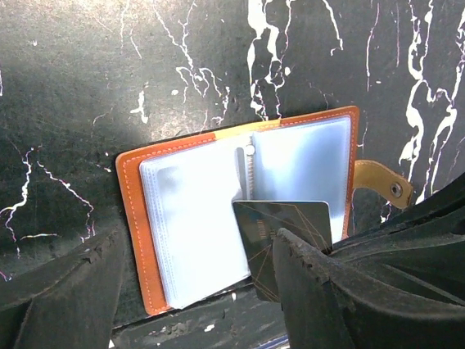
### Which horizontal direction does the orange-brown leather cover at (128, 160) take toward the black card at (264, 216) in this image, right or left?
right

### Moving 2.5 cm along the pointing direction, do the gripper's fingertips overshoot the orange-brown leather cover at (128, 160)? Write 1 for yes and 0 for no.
0

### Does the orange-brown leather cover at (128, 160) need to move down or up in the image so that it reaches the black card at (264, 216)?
down

